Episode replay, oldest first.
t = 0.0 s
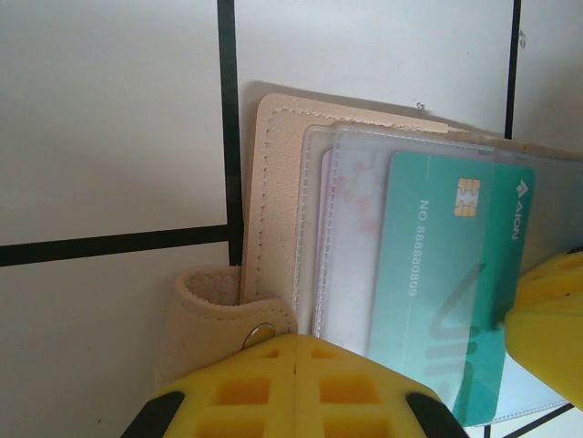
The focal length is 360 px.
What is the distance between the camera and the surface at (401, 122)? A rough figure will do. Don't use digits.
Ten centimetres

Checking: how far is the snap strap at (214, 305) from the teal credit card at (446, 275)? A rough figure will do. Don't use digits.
Seven centimetres

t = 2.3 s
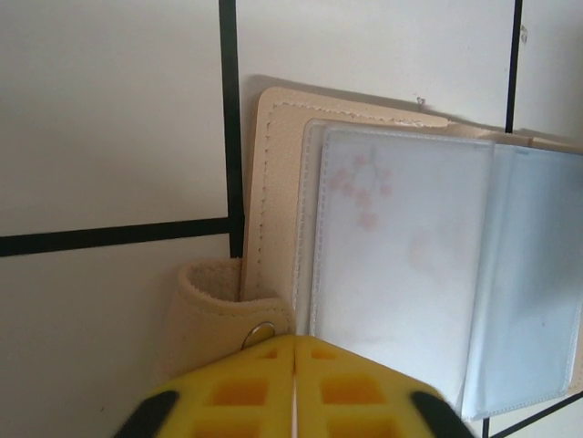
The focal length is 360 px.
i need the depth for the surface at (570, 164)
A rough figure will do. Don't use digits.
Thirteen centimetres

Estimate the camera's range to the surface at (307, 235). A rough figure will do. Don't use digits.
Nine centimetres

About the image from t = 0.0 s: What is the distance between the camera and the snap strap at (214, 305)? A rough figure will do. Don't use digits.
Eight centimetres

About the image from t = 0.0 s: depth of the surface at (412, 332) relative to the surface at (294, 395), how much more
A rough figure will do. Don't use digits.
Four centimetres

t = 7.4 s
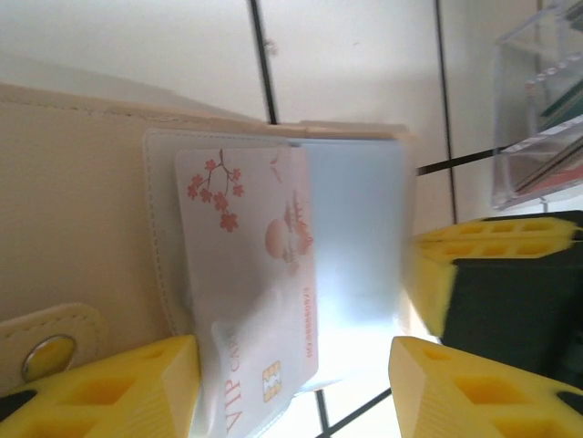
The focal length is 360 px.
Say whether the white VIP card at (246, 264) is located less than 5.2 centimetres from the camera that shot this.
No

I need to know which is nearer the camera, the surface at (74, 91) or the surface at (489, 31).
The surface at (74, 91)

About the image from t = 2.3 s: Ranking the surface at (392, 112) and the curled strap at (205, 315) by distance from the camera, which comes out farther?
The surface at (392, 112)

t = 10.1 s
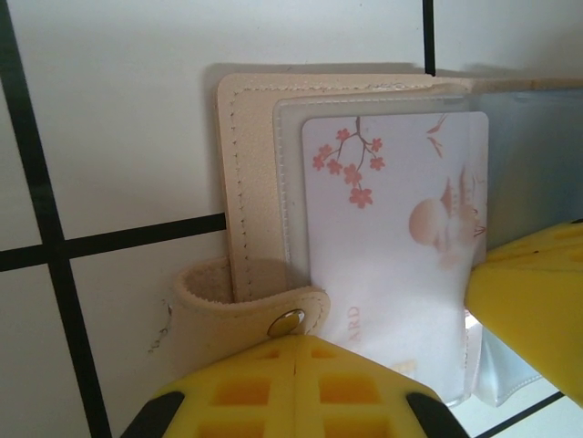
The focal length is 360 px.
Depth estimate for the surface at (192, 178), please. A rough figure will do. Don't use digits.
Eight centimetres

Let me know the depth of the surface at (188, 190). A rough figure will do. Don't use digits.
Eight centimetres

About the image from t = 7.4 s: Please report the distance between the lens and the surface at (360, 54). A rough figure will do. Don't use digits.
Fifteen centimetres

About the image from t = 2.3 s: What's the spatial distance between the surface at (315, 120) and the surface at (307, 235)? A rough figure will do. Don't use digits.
Three centimetres

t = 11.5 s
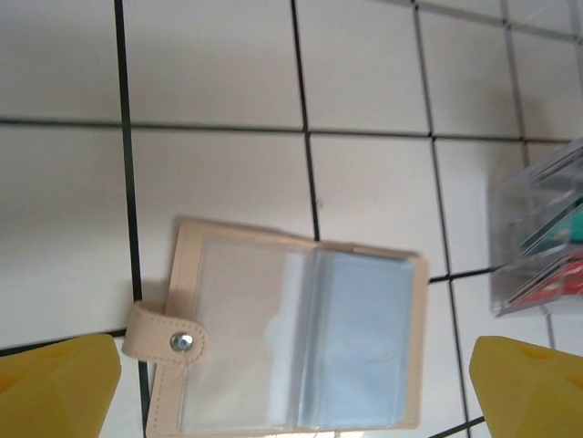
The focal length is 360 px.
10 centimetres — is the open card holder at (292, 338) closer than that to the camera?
No

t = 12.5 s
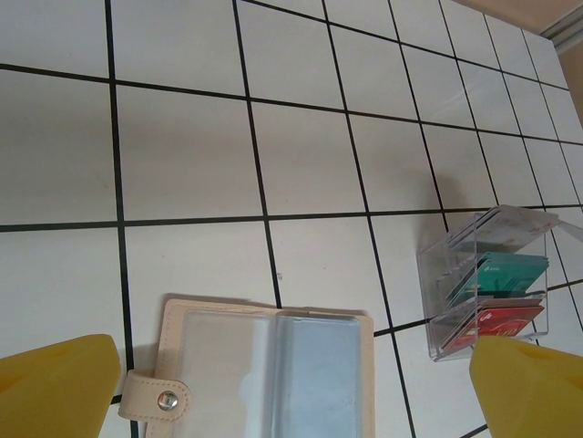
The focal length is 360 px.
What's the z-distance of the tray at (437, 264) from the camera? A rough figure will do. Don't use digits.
Thirty-two centimetres

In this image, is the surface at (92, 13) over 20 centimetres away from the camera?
Yes

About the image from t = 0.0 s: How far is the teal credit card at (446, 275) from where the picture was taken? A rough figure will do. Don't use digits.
Eleven centimetres

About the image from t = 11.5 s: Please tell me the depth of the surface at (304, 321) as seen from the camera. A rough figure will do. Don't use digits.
Twenty centimetres

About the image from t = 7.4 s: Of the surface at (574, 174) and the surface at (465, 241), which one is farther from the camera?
The surface at (574, 174)

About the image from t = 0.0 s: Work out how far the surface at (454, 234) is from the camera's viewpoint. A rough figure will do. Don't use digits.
Eleven centimetres

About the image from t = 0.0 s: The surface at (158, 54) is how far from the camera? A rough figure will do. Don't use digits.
Seven centimetres

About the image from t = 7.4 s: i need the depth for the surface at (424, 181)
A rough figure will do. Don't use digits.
Seventeen centimetres

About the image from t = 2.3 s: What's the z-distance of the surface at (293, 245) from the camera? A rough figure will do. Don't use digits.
Nine centimetres

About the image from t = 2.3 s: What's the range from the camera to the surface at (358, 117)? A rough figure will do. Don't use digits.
Ten centimetres

